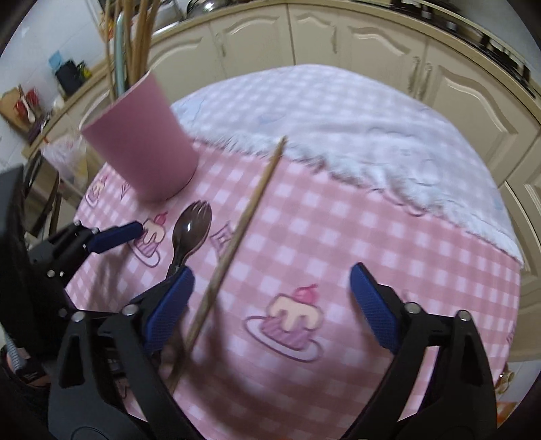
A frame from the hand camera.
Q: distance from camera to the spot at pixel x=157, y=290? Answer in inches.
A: 3.3
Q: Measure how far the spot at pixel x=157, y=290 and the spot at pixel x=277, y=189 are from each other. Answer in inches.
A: 4.8
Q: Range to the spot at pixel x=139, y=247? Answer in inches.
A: 6.6
